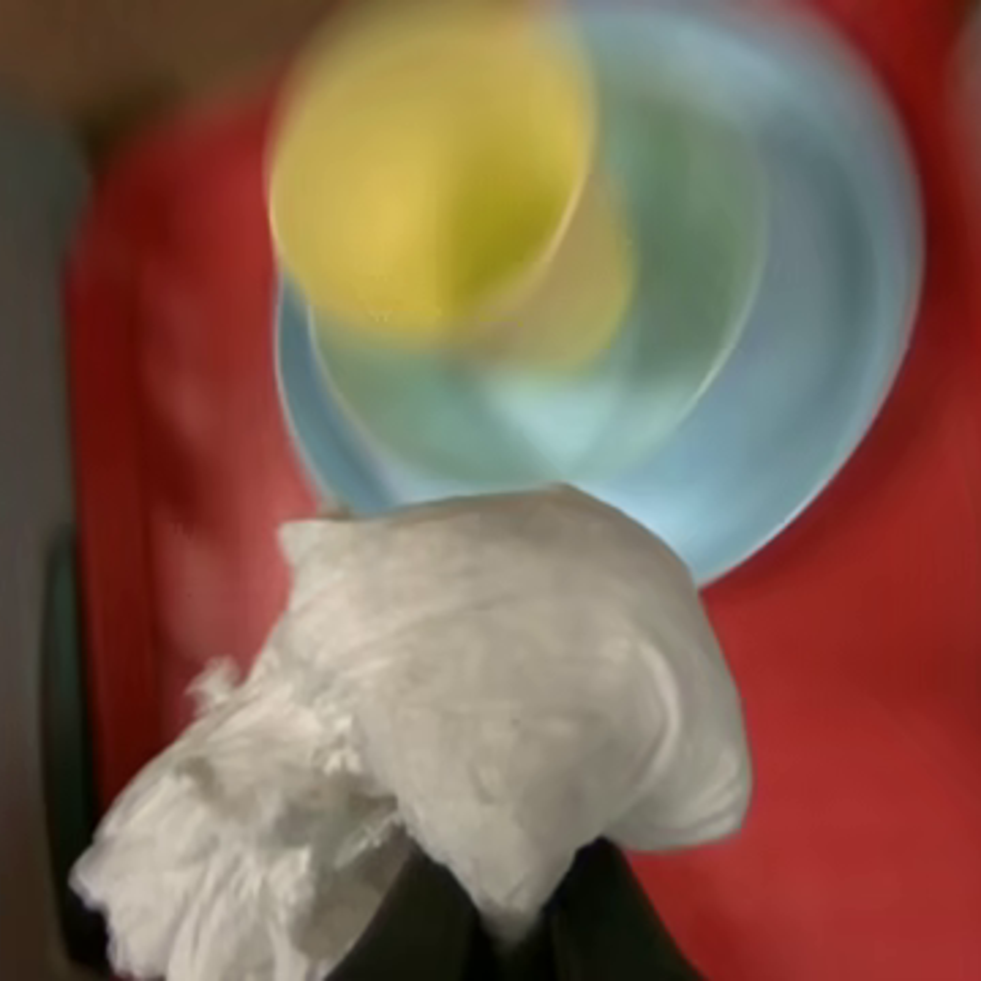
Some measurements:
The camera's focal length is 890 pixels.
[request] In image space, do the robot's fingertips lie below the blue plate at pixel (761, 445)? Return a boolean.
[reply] True.
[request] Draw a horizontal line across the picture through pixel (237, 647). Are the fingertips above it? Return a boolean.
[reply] False.
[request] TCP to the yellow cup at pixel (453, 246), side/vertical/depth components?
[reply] 1.3 cm to the left, 4.1 cm up and 11.5 cm forward to reach the yellow cup at pixel (453, 246).
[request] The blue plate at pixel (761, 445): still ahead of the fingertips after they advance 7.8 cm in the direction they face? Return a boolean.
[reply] True
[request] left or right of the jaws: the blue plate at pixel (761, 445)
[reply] It's right for the blue plate at pixel (761, 445).
